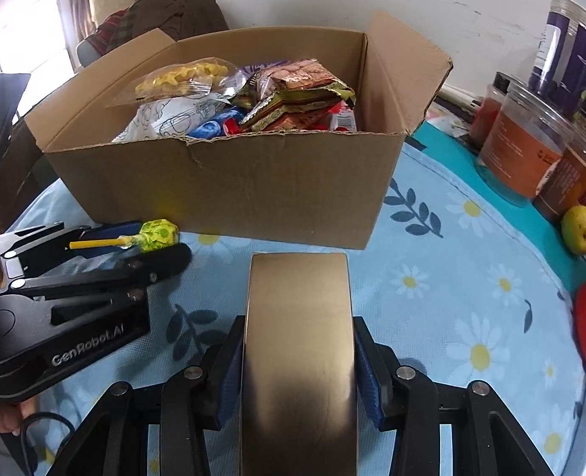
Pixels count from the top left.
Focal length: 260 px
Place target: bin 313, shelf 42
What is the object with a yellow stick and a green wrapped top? a lollipop
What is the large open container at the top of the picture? a cardboard box
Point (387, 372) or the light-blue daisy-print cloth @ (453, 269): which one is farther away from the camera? the light-blue daisy-print cloth @ (453, 269)
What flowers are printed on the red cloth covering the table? The cloth is light blue, not red, and it is printed with white daisies.
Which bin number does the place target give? The place target gives bin 313.
